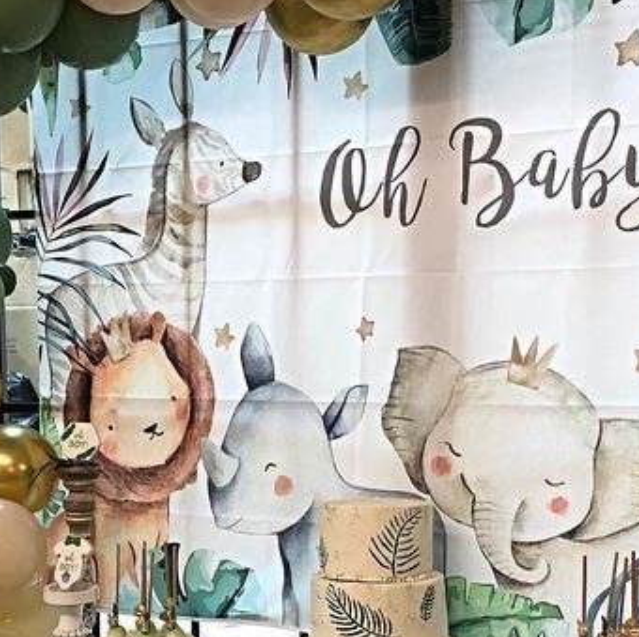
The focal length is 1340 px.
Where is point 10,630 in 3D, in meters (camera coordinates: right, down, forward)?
(-0.55, 0.56, 2.36)

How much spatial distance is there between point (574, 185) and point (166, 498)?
982 millimetres

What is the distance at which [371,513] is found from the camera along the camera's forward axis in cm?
193

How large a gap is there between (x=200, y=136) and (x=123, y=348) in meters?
0.44

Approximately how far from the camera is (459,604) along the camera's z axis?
7.62 ft

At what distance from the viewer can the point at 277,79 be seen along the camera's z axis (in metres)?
2.52

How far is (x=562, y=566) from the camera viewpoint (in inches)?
88.4

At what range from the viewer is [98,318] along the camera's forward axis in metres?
2.69

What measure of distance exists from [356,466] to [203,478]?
33 centimetres

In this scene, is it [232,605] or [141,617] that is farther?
[232,605]

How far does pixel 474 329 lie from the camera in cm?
234

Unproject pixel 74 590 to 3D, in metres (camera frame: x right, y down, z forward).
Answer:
(-0.40, 0.45, 2.17)

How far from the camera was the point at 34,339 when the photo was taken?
2826mm

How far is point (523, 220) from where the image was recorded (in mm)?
2303

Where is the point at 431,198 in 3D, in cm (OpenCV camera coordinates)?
(19, -21, 238)

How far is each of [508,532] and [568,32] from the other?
0.84m

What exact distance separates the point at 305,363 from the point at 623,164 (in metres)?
0.67

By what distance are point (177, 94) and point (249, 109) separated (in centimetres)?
16

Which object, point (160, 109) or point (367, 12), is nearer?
point (367, 12)

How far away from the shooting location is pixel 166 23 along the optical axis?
2.63 m

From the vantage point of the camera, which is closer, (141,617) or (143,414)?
(141,617)
